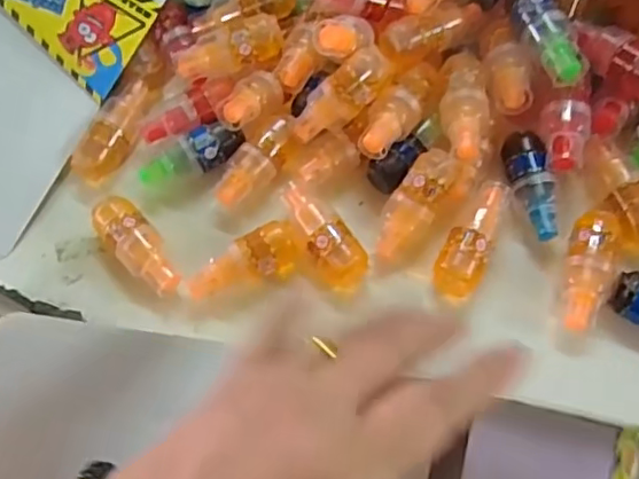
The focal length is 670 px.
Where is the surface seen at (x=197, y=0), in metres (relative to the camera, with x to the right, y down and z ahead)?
(-0.091, -0.180, 0.507)

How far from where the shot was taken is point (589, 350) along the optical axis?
1.369 feet

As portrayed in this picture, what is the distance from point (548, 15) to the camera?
1.439ft

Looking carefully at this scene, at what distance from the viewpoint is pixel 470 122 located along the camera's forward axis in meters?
0.43

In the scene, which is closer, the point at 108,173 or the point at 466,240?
the point at 466,240

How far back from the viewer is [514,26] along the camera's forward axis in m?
0.46

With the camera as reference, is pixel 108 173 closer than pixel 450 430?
No

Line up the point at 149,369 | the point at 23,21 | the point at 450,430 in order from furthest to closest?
the point at 23,21 → the point at 149,369 → the point at 450,430

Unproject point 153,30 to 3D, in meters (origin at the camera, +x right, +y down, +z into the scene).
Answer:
(-0.124, -0.157, 0.505)

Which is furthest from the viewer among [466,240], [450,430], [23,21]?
[23,21]

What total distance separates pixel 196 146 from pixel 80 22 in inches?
5.05

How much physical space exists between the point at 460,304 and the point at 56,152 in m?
0.30

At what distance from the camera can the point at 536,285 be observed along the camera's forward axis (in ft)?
1.43

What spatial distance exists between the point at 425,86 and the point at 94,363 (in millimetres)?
277

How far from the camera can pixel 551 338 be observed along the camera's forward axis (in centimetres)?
42.1

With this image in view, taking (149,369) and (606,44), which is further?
(606,44)

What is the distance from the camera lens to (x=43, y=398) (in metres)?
0.29

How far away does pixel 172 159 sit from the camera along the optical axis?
465mm

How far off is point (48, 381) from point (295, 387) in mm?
127

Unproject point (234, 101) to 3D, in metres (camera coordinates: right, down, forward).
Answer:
(-0.058, -0.094, 0.459)

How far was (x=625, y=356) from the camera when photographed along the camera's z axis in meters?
0.41

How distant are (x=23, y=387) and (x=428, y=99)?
0.30 m

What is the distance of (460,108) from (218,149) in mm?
166
